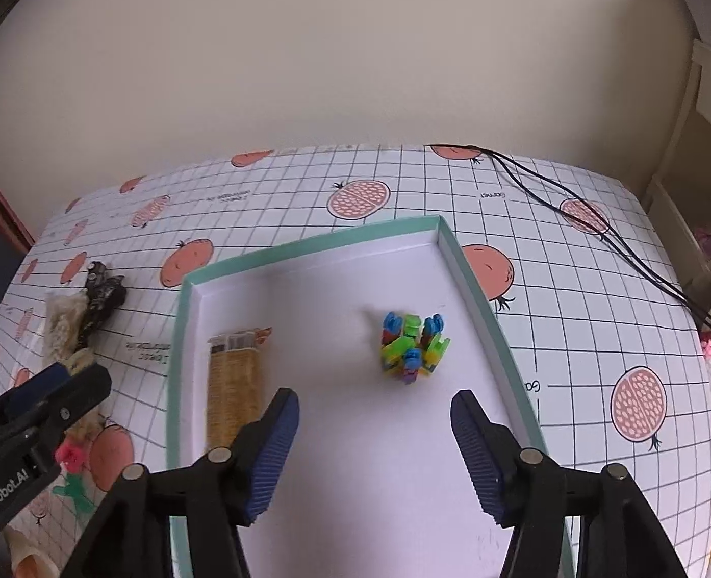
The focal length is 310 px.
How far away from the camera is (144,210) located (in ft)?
1.313

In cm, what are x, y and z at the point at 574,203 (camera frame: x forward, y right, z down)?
(29.1, 25.2, -10.6)

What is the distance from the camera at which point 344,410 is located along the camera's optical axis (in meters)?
0.193

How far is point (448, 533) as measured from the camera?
0.137 m

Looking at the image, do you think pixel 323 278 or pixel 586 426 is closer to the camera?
pixel 586 426

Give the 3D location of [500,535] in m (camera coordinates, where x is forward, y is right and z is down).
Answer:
(0.129, 0.086, 0.146)

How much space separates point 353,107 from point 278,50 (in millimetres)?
139

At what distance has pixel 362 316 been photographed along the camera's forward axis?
9.21 inches

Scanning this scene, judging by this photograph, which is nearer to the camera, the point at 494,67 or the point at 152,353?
the point at 152,353

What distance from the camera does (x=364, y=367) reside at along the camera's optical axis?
0.209 metres

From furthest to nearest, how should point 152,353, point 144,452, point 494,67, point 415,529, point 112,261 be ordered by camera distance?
point 112,261, point 494,67, point 152,353, point 144,452, point 415,529

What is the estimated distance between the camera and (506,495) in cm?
5.8

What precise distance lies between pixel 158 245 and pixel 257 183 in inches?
5.84

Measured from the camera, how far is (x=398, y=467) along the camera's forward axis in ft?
0.546

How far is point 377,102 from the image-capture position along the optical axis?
0.371 m

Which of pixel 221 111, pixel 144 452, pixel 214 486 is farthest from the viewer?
pixel 221 111

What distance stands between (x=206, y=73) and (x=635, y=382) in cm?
63.3

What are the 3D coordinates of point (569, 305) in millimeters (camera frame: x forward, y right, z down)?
(218, 179, 11)

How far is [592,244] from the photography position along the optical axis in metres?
0.253

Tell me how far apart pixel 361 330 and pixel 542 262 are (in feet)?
0.572

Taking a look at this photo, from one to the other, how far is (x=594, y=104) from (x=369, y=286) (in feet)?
1.348

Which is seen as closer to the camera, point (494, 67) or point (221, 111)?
point (494, 67)

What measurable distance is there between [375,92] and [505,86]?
173 mm
